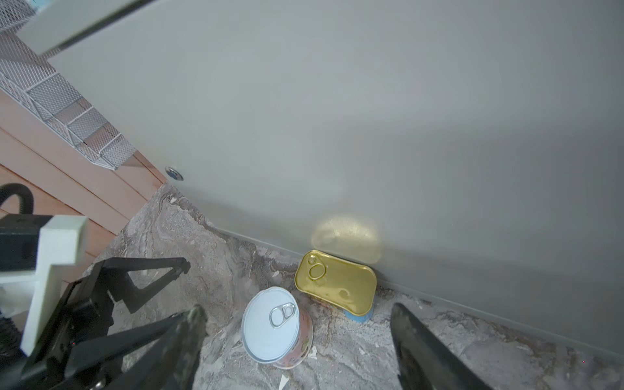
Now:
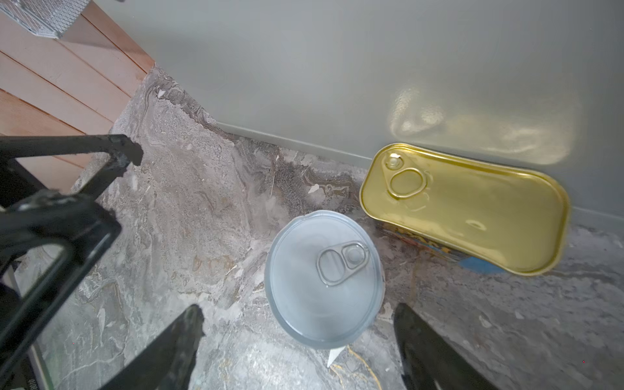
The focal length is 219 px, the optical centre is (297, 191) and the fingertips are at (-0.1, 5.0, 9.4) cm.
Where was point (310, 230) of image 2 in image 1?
[267, 298]
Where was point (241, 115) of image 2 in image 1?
[231, 225]
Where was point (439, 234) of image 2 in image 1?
[329, 298]
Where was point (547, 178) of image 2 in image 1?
[370, 269]
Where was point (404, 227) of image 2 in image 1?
[314, 295]
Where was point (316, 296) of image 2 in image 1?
[268, 335]
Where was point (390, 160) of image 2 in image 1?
[310, 258]
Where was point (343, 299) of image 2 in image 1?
[282, 335]
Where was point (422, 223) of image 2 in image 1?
[322, 292]
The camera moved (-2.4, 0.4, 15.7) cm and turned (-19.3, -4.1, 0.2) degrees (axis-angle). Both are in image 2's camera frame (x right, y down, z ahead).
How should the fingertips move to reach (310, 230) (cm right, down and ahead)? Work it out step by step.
Match in image 1: (267, 298)
Lens distortion: small, but non-square pixels can throw off triangulation
Depth by eye ≈ 14.7 cm
Right of the camera = (x - centre x) × depth / focal length = (310 - 297) × 14.7 / 219 = 0.9 cm
Down from the camera = (y - centre y) × depth / focal length = (230 - 191) × 14.7 / 219 = 2.6 cm
Offset = (right, down, depth) - fingertips = (0.9, 2.6, 14.7) - (-0.1, 5.0, 9.4) = (1.0, -2.4, 5.3) cm
Between the fingers? no
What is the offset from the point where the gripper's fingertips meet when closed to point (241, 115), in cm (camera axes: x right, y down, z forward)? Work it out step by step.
Match in image 1: (231, 225)
Lens distortion: small, but non-square pixels can throw off triangulation
Depth by eye ≈ 23.7 cm
Right of the camera ≈ -6.0 cm
Down from the camera ≈ -7.7 cm
Offset = (right, down, depth) - fingertips = (-6.0, -7.7, 23.7) - (-0.1, 5.0, 9.4) = (-5.9, -12.7, 14.3) cm
Between the fingers? no
